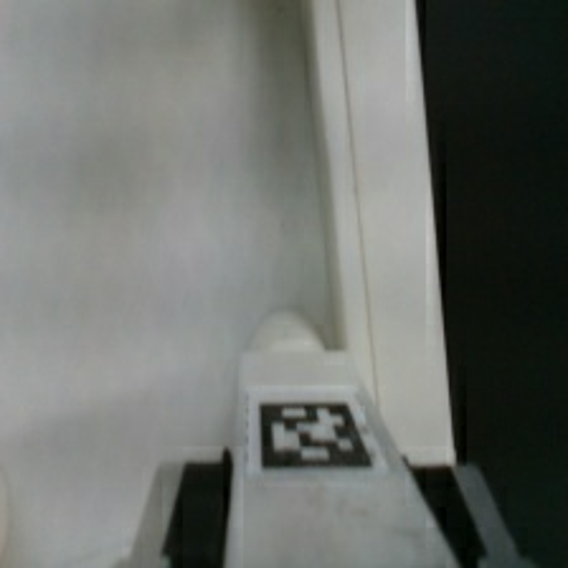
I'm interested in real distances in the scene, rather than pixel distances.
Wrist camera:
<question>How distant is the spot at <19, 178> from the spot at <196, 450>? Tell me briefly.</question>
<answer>~7.7 cm</answer>
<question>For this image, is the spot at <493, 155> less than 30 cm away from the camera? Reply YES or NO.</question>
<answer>YES</answer>
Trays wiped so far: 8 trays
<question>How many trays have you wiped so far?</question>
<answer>I have wiped 8 trays so far.</answer>
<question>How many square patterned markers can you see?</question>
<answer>Just one.</answer>
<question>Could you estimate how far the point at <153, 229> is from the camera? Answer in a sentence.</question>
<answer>It's 13.4 cm away.</answer>
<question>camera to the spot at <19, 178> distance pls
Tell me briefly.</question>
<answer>Close to 13.0 cm.</answer>
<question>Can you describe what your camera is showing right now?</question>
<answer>I see a pale grey gripper part with a black-and-white square marker on it, above a plain whitish surface with a raised off-white edge and a very dark area to the right.</answer>
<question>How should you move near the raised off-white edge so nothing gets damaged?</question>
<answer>Move slowly beside it and avoid pressing or scraping the gripper against it.</answer>
